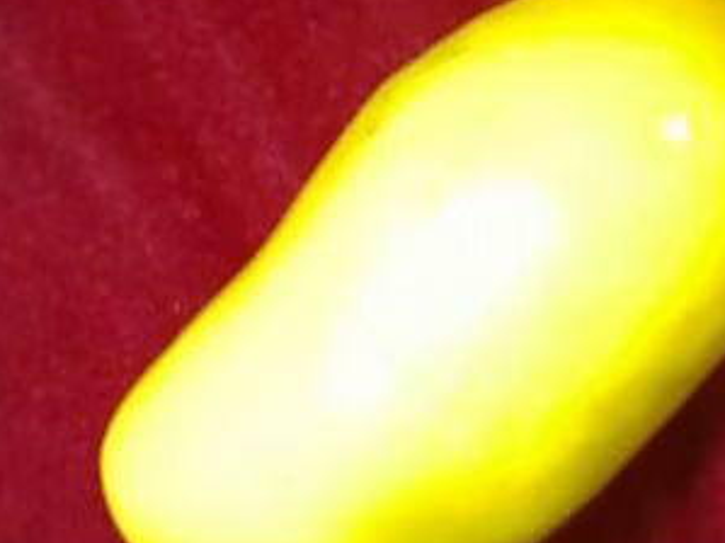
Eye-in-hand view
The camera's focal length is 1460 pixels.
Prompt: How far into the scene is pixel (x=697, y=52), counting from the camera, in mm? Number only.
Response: 182

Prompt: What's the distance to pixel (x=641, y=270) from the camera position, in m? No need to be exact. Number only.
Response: 0.18

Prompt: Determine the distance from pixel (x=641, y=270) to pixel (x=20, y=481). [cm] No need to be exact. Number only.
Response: 12

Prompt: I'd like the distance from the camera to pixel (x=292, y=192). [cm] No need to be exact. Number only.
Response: 24

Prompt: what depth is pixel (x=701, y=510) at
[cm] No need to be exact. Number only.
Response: 23

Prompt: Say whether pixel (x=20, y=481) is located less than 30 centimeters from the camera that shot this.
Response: Yes

